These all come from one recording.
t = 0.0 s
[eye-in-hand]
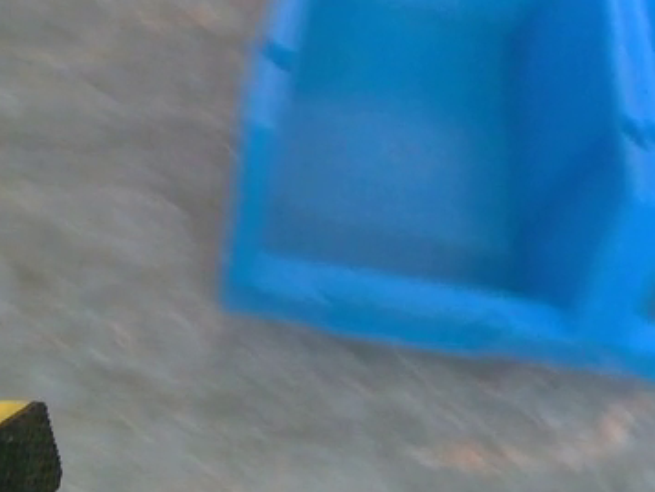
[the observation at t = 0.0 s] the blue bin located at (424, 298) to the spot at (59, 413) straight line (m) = 0.15
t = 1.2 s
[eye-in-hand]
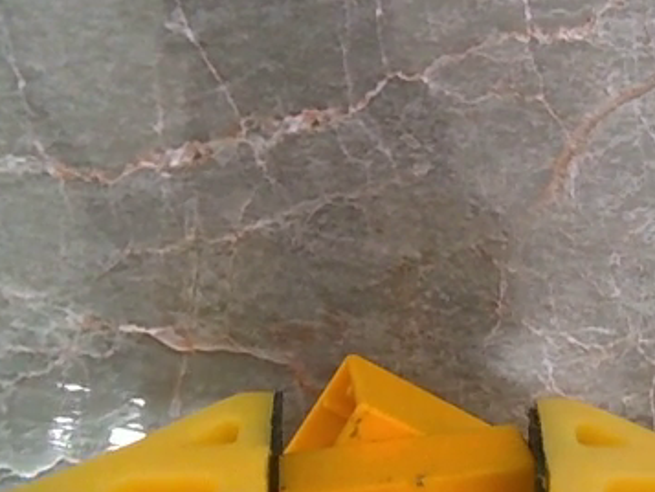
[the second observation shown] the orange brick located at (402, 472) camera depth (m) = 0.08
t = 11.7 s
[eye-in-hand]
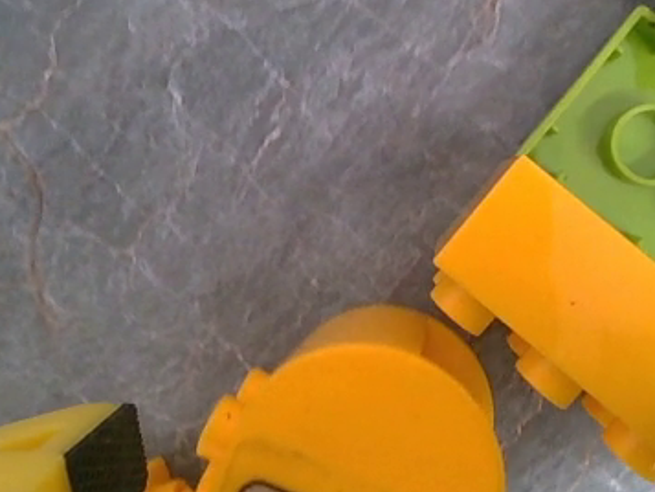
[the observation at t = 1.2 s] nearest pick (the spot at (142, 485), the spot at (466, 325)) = spot at (142, 485)
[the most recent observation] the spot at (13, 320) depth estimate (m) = 0.14
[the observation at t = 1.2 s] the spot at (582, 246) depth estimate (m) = 0.10
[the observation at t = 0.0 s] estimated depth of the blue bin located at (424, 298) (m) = 0.29
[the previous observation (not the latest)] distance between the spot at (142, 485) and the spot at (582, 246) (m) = 0.07
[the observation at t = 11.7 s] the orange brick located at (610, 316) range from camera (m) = 0.10
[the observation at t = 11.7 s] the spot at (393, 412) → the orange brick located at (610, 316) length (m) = 0.03
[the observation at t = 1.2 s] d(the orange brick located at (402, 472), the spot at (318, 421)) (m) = 0.02
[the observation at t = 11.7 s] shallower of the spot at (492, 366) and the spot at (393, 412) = spot at (393, 412)
